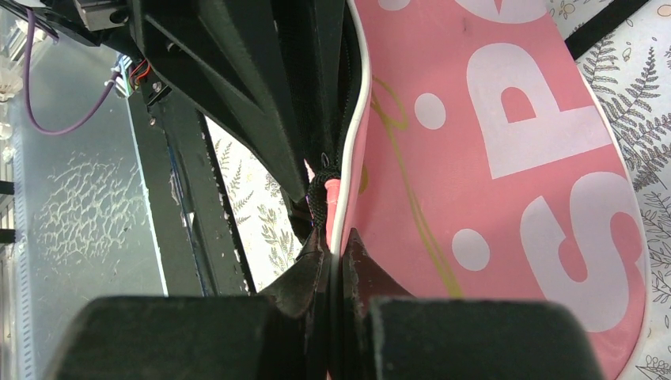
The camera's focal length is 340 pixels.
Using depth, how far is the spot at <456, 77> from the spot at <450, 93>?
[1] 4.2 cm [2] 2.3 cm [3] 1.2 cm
[3]
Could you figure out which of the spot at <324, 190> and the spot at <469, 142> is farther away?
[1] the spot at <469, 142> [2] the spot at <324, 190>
[1]
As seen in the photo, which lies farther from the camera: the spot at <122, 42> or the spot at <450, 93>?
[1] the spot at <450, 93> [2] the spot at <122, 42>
[2]
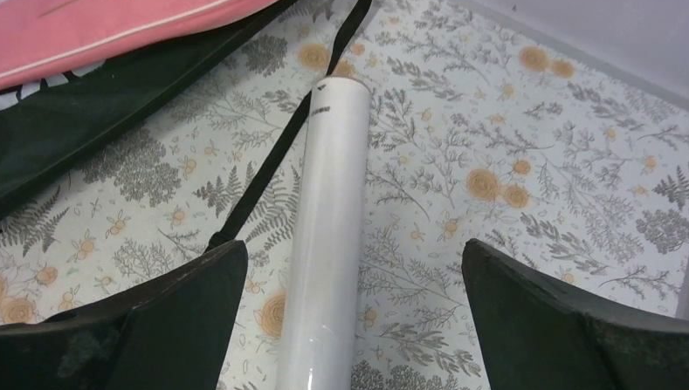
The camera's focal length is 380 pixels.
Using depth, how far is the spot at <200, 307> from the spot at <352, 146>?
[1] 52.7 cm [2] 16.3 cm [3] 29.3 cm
[3]
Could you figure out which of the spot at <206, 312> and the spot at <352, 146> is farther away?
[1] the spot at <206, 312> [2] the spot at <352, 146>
[2]
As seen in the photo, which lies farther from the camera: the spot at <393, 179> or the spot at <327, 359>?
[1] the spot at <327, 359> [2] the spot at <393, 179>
[2]
